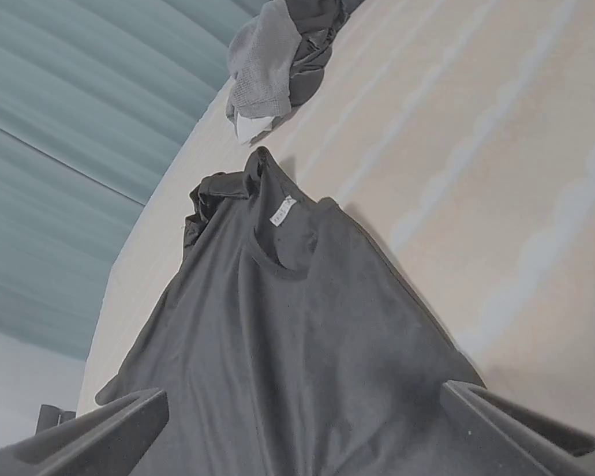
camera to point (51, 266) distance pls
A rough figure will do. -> 163 centimetres
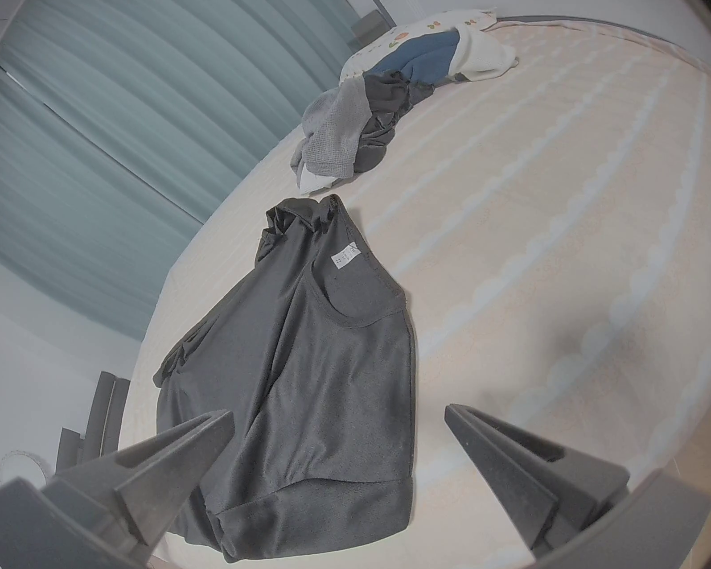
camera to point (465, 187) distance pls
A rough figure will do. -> 22 centimetres
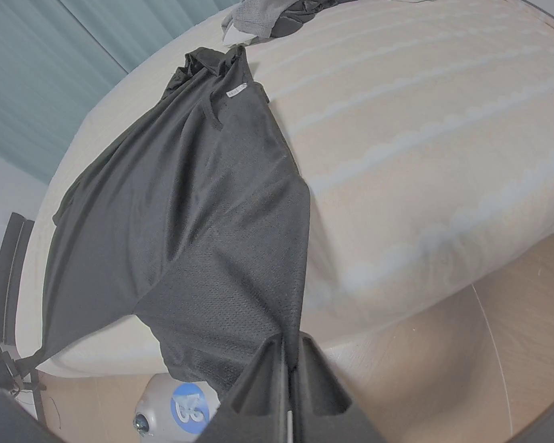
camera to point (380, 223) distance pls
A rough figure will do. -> 13 centimetres
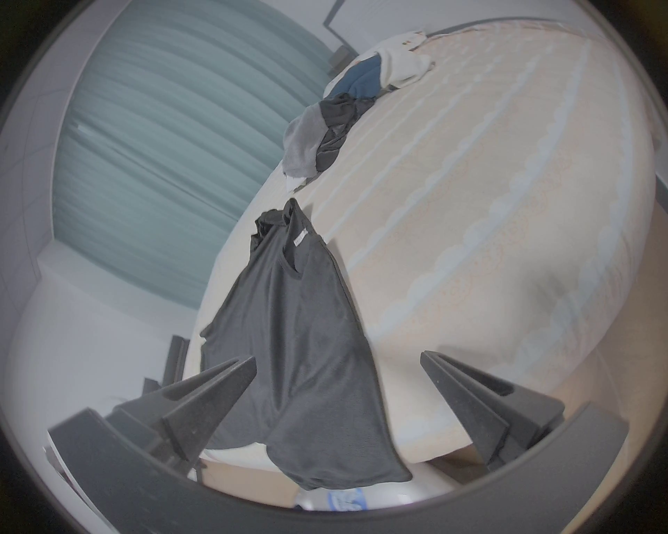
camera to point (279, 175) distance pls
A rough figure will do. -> 79 centimetres
